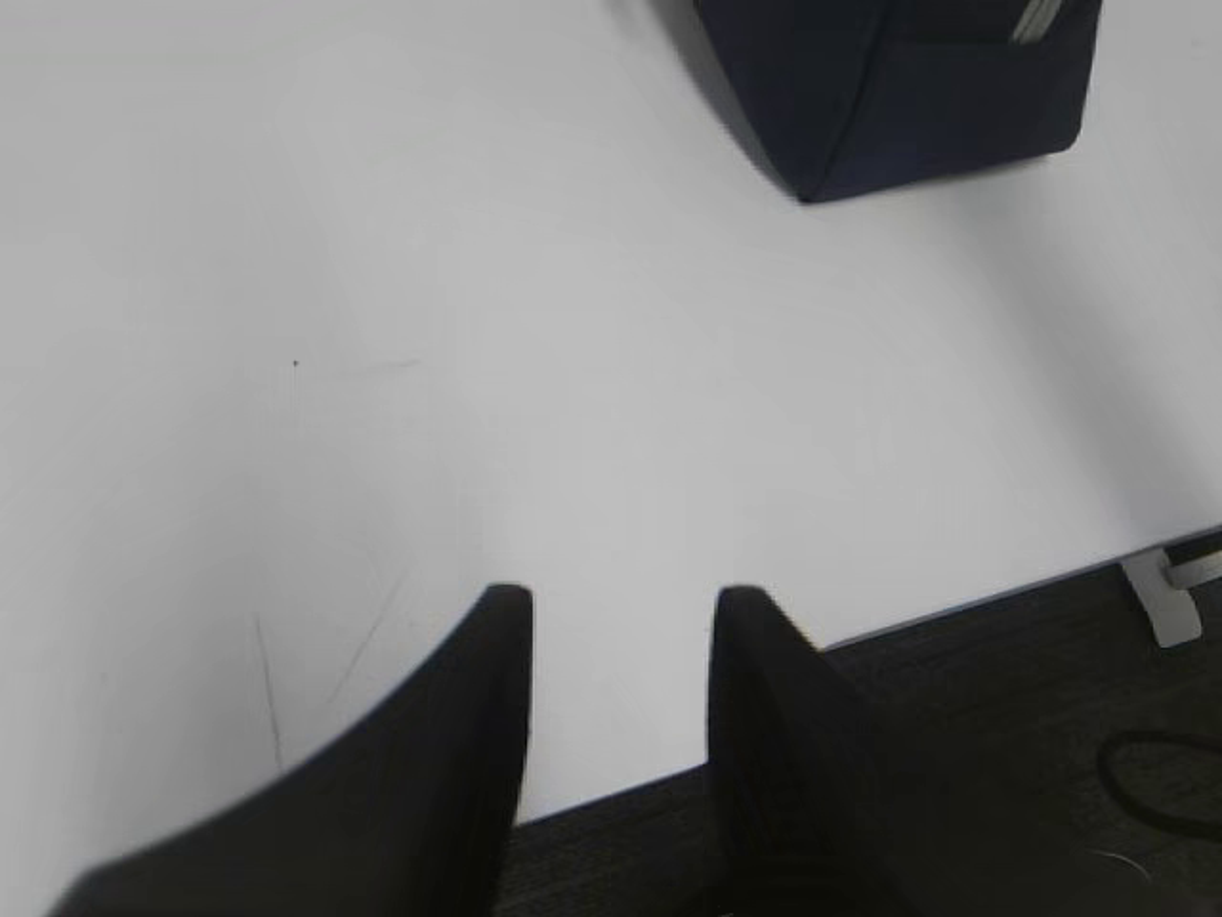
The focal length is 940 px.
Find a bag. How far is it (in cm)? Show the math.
Location: (863, 94)
Edges: (739, 101), (1083, 101)
Size in the image = 1083 - 739 = 344 px
Real size ≈ 14.3 cm
Distance = focal length * real size / size in the image = 940 * 14.3 / 344 = 39.1 cm
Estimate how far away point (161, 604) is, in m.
0.33
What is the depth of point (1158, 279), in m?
0.41
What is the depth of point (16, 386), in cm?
36.0
